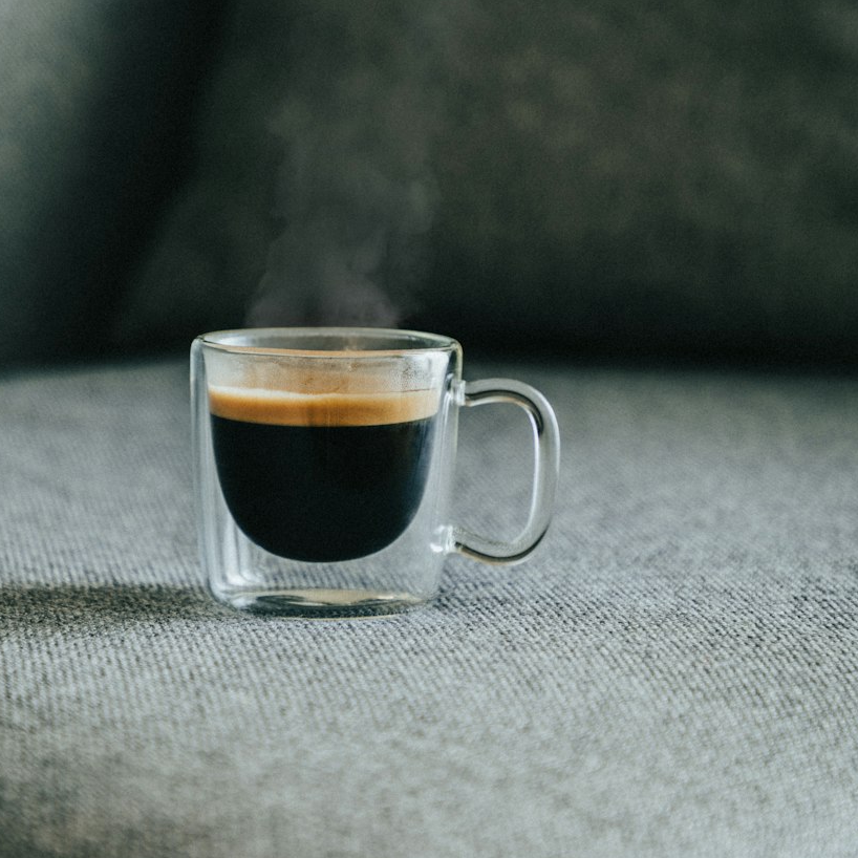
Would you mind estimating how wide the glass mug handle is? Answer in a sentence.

I'd say 3.0 cm.

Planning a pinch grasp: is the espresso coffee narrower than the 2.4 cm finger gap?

no

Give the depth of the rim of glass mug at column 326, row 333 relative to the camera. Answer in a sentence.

The depth is 51.1 cm.

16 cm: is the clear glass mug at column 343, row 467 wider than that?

no

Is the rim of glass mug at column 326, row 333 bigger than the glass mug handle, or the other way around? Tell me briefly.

The rim of glass mug, in real size.

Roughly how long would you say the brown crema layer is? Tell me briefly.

About 5.4 cm, I think.

